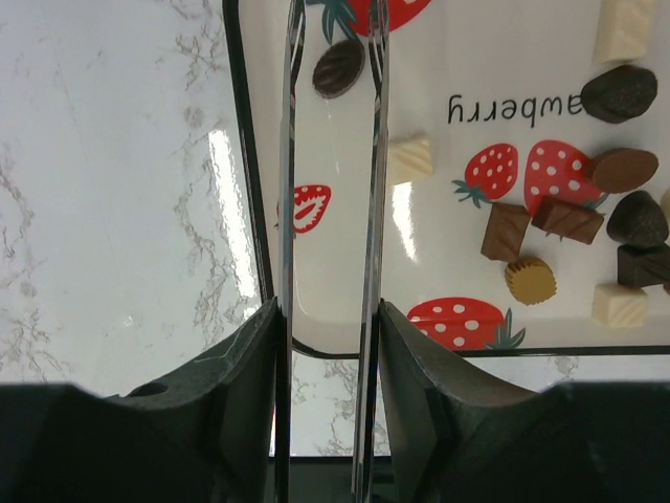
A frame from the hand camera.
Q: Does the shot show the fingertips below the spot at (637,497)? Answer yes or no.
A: No.
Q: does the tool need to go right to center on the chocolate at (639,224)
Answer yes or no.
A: Yes.
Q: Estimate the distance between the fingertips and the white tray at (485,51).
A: ~0.182 metres.
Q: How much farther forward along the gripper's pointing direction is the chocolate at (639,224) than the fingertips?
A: ~0.090 metres.
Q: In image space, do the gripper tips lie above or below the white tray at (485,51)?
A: Below.
